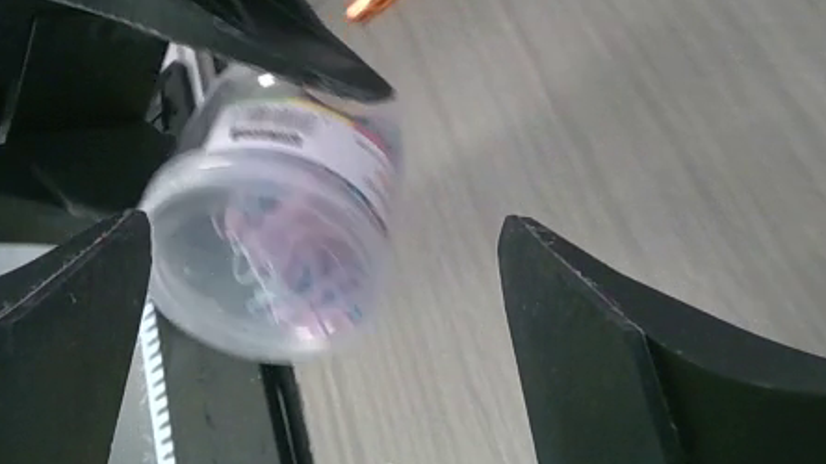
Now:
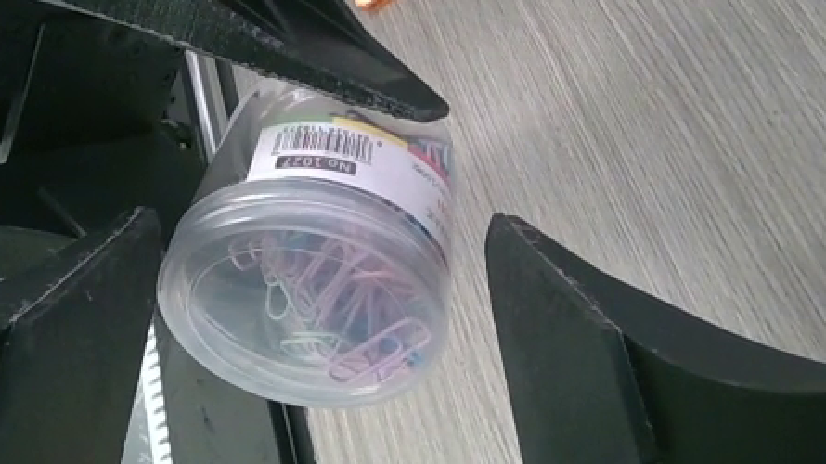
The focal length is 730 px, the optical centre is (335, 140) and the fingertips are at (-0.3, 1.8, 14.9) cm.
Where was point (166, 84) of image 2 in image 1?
[152, 76]
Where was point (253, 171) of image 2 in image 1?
[210, 143]
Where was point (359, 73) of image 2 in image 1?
[314, 61]
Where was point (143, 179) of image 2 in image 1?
[131, 163]
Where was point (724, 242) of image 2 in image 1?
[690, 229]
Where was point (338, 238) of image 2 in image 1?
[286, 202]
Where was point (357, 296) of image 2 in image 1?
[304, 255]
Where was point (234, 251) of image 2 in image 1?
[196, 213]
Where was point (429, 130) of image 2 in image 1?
[376, 112]
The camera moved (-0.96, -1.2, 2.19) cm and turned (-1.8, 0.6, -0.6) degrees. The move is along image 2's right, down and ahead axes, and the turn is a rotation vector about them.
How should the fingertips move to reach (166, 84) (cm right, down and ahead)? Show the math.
In image 1: (152, 76)
Lens distortion: small
With the camera's turn undone = (152, 76) rotated by (1.8, -0.6, 0.6) degrees = (144, 51)
Parallax in y = 51 - 84 = -33 px
Pixels from centre = 51 - 140 = -89 px
Depth = (focal length * move down - pixels from centre * move ahead) / parallax = (730 * (-1.2) - (-89) * 2.19) / (-33) = (-876 - (-194.91)) / (-33) = -681.09 / (-33) = 20.6 cm
Right of the camera = (x - centre x) * depth / focal length = (166 - 335) * 20.6 / 730 = -4.8 cm
Down from the camera = (y - centre y) * depth / focal length = (84 - 140) * 20.6 / 730 = -1.6 cm
From the fingertips = (right, down, depth) - fingertips = (-4.8, -1.6, 20.6) - (-0.3, 1.8, 14.9) = (-4.5, -3.4, 5.7) cm
Would closing now pinch that exact spot? no
